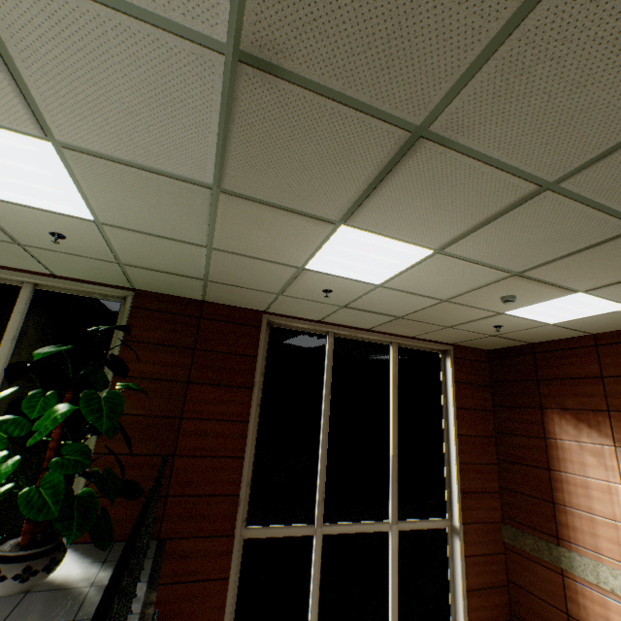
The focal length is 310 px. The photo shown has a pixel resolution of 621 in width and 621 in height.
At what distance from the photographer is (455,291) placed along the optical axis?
3783mm

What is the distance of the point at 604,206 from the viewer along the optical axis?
214 cm

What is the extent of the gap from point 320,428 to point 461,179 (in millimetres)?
4457

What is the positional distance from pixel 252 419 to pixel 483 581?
199 inches

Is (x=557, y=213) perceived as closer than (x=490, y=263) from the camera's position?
Yes

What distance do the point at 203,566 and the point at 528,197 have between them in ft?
18.0

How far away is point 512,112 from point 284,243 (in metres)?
1.93

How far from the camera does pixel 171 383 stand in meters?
4.55

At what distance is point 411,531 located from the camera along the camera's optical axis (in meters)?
5.43

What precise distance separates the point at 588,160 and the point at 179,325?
4823 millimetres

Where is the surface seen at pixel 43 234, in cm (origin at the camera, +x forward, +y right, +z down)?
(320, -275, -78)

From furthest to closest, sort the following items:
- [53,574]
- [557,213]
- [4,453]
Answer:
[53,574], [4,453], [557,213]

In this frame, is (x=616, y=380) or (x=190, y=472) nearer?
(x=190, y=472)

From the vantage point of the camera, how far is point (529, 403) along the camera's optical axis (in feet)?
19.0

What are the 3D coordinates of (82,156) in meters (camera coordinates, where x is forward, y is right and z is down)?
(2.07, -1.51, -1.02)

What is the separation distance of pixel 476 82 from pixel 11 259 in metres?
5.23

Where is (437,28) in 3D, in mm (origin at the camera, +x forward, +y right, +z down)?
(1224, 499, -1111)

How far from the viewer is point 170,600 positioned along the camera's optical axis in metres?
3.94

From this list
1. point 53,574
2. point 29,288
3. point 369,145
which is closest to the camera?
point 369,145

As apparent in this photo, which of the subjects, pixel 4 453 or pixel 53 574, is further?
pixel 53 574

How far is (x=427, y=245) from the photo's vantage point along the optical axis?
2.81 meters

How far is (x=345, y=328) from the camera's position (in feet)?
18.8

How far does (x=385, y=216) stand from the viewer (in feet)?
8.00
